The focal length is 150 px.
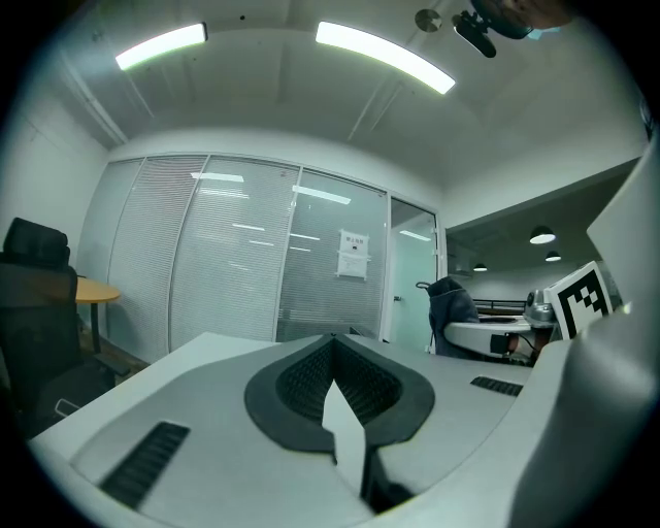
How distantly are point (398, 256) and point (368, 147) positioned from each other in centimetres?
166.4

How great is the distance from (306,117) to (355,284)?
8.065 ft

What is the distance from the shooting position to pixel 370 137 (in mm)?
2020

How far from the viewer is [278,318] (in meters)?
1.40

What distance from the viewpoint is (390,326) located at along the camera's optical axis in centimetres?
217.5

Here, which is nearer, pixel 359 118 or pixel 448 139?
pixel 359 118

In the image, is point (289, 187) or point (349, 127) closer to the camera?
point (289, 187)

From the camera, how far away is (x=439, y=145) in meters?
2.18

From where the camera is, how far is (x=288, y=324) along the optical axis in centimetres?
141.9

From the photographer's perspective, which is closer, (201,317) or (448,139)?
(201,317)

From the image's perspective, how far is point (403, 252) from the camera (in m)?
2.16

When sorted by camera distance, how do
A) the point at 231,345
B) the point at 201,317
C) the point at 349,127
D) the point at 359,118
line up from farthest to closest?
the point at 349,127 > the point at 359,118 > the point at 201,317 > the point at 231,345

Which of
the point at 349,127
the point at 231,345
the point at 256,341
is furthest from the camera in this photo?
the point at 349,127

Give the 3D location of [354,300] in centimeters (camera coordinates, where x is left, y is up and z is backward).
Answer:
(-23.7, -42.1, -164.3)

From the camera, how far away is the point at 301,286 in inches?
59.09

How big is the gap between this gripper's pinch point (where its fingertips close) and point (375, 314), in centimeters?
176.1

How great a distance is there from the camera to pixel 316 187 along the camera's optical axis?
1674 millimetres

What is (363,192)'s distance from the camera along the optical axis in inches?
72.45

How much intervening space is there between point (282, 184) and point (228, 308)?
1.41 metres

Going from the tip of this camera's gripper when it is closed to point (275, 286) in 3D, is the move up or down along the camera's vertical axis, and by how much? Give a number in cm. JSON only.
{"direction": "down", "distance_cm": 18.2}

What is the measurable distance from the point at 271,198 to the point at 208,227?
2.356 feet

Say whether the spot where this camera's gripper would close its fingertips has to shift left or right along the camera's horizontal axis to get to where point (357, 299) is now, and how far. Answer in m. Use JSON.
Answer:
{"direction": "right", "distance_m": 0.264}

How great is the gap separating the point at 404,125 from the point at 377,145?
69.1 centimetres

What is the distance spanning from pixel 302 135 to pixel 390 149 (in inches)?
54.16

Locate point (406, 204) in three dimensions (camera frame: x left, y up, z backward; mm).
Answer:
(-1088, 833, -2079)

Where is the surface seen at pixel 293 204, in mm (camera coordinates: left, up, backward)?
(412, 606, -1575)

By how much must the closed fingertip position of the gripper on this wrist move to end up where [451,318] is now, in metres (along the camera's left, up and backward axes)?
(-0.136, -0.015, -0.047)
